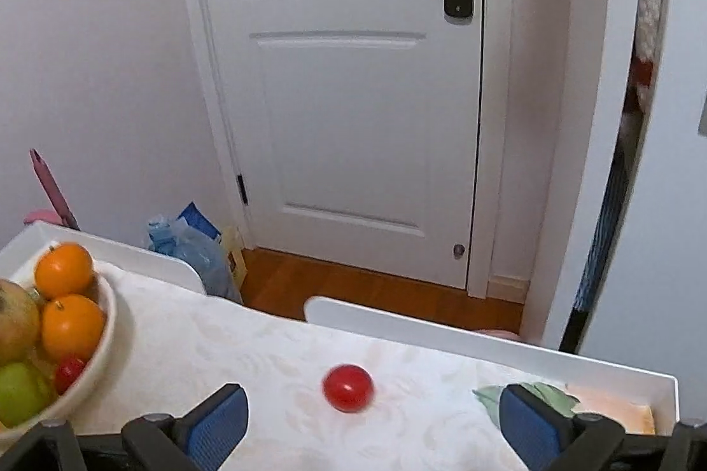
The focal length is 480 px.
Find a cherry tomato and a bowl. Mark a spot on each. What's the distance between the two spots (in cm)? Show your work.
Cherry tomato: at (348, 386), depth ≈ 30.0 cm
Bowl: at (76, 395), depth ≈ 28.8 cm
Gap in the image plane ≈ 19.8 cm
Depth gap = 30.0 - 28.8 = 1.2 cm
Total distance = √(gap in the image plane² + depth gap²) = √(19.8² + 1.2²) = 19.8 cm
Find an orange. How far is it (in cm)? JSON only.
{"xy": [72, 320], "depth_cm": 31.8}
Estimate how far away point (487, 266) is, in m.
1.364
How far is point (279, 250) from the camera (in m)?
1.657
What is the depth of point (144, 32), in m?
1.013
